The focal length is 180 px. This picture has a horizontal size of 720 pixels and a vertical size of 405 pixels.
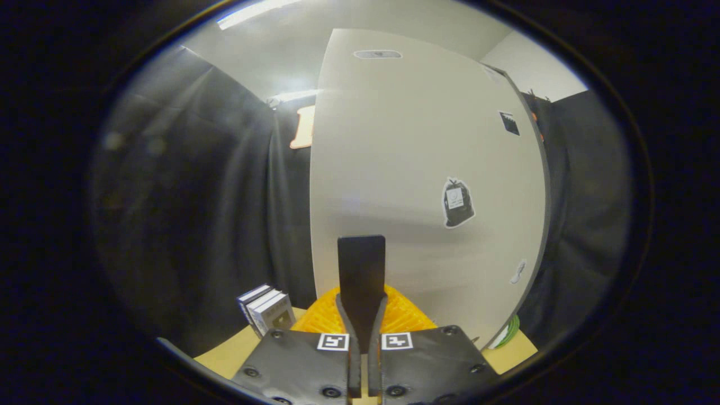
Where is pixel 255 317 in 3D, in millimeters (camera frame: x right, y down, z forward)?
(-150, 169, 177)

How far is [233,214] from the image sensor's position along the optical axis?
70.6cm

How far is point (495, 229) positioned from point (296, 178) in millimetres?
849

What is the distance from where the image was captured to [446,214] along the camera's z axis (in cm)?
17.4

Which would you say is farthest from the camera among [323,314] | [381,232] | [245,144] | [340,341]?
[245,144]

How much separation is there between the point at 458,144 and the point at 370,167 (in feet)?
0.346

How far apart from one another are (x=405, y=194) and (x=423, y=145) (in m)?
0.063

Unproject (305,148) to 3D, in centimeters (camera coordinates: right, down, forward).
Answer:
(-30.1, -35.3, 84.9)

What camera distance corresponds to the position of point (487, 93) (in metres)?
0.175

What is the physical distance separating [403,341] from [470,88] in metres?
0.325

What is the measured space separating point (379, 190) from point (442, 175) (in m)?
0.068

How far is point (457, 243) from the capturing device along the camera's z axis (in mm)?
173

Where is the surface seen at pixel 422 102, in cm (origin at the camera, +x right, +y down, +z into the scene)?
(6.7, -14.3, 17.3)

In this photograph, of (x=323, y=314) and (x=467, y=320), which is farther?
(x=467, y=320)

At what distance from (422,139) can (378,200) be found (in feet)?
0.286

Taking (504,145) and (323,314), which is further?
(504,145)

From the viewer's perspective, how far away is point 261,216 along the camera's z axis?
83.9 centimetres

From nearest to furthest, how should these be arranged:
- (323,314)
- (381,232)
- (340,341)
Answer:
1. (340,341)
2. (323,314)
3. (381,232)

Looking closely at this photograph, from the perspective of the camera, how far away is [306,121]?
85.3 centimetres

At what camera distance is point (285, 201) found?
0.842 metres

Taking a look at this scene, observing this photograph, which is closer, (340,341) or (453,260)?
(340,341)

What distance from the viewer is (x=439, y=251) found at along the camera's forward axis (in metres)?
0.173

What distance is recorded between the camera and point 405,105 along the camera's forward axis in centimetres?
17.2
